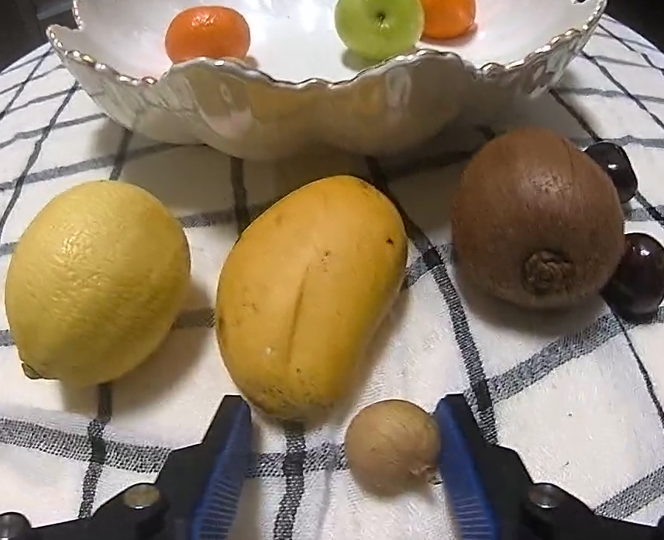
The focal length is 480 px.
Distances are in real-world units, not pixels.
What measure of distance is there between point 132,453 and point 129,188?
77 mm

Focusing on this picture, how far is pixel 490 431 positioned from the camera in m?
0.121

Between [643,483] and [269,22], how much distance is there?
13.15 inches

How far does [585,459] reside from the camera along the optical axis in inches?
4.44

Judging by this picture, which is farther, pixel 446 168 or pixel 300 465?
pixel 446 168

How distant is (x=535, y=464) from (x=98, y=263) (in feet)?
0.420

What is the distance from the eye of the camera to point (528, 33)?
0.754 ft

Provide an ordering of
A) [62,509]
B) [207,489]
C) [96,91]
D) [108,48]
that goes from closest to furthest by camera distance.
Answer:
[207,489] → [62,509] → [96,91] → [108,48]

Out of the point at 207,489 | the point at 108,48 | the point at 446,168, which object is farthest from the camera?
the point at 108,48

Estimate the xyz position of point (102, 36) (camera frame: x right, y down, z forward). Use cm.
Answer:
(-12.9, -13.2, 22.3)

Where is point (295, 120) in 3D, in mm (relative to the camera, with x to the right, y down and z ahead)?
(-12, -48, 149)

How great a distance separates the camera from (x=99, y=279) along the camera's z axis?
0.365 feet

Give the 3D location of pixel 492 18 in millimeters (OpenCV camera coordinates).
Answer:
(100, -160, 261)

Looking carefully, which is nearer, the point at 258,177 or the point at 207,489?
the point at 207,489

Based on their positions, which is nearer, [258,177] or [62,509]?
[62,509]

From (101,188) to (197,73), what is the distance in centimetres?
4.3

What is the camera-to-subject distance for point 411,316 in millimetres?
148

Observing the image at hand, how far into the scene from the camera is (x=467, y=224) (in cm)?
13.4

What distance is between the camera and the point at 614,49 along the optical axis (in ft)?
0.948

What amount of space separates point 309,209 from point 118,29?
0.668ft

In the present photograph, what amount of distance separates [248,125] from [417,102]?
55mm

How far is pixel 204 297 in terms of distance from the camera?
0.523 ft

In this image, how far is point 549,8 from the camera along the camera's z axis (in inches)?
8.49
